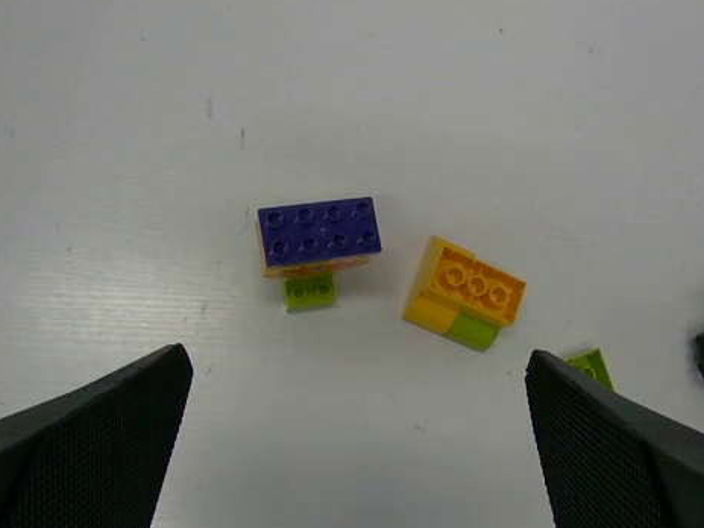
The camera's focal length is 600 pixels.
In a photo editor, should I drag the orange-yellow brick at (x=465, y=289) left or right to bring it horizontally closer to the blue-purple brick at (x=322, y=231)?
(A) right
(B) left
(B) left
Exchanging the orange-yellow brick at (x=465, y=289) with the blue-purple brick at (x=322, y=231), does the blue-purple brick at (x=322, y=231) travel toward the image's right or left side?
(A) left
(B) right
(B) right
